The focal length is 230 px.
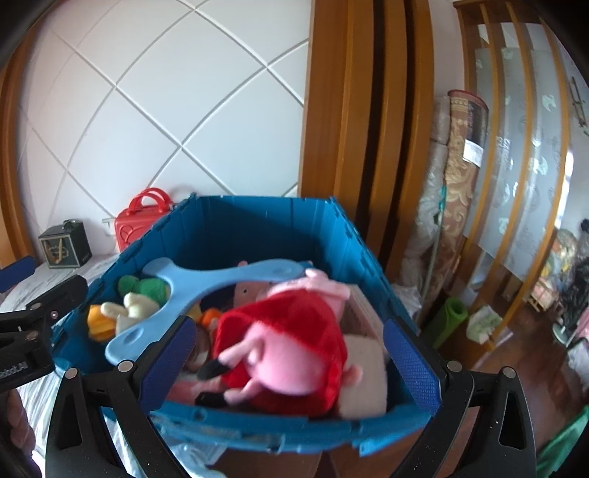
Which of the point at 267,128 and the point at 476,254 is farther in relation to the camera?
the point at 476,254

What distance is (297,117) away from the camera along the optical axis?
27.23 inches

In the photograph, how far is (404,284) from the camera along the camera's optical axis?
91.4 cm

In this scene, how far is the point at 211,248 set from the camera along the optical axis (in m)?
0.64

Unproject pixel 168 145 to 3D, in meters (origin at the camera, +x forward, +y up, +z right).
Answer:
(0.662, 0.373, -0.433)

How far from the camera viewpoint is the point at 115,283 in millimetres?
248

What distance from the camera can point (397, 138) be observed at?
0.63 meters

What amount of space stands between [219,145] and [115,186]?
467 millimetres

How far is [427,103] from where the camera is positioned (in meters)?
0.57

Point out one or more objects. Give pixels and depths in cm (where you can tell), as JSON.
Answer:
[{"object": "green roll", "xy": [451, 320], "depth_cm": 81.8}, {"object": "red dress", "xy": [295, 331]}, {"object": "light blue three-armed boomerang", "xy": [206, 283], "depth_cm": 26.6}, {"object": "blue crate", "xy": [258, 209], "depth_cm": 60.9}]

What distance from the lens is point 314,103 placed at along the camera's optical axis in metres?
0.58

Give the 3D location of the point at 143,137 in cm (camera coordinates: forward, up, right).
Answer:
(62.3, 41.2, -53.3)

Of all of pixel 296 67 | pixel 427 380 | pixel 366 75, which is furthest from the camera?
pixel 296 67

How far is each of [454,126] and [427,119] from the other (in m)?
0.18

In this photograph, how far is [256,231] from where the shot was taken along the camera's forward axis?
2.071 ft

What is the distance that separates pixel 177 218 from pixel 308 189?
430 millimetres

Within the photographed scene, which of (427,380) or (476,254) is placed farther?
(476,254)

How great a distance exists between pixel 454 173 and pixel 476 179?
124mm
